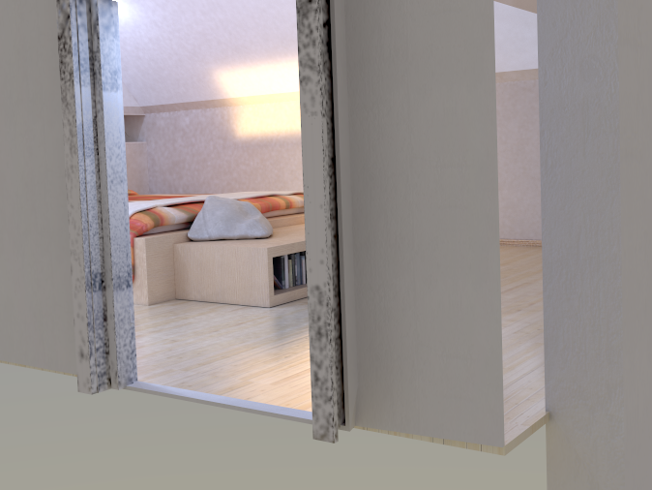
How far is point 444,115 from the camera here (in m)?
2.23

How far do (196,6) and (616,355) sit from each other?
18.2 feet

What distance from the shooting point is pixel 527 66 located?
6.34m

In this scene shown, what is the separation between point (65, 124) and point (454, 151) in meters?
1.32

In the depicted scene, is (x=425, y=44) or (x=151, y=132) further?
(x=151, y=132)

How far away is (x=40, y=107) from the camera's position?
3092 mm

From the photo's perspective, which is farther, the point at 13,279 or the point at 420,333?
the point at 13,279

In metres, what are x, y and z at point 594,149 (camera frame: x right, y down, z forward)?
(0.73, -0.26, 2.38)

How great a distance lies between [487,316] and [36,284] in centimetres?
180

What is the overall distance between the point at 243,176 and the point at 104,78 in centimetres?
520

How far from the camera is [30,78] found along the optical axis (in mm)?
3106

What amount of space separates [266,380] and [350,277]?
707 mm

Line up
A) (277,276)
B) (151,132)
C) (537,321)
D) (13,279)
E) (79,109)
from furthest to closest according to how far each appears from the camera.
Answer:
(151,132)
(277,276)
(537,321)
(13,279)
(79,109)

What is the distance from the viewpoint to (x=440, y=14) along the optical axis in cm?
220

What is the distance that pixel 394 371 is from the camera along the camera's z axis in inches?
94.3

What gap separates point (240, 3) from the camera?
6894mm

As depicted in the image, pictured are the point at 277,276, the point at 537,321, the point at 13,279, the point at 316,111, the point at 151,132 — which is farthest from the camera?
the point at 151,132

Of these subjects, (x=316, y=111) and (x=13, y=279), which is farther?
(x=13, y=279)

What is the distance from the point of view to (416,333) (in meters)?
2.34

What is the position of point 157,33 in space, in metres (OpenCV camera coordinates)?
(-1.51, -1.90, 7.56)

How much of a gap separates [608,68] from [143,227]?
9.36 feet

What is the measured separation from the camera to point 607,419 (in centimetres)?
245

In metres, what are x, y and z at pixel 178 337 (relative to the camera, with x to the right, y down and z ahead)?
(-0.64, 0.40, 3.68)
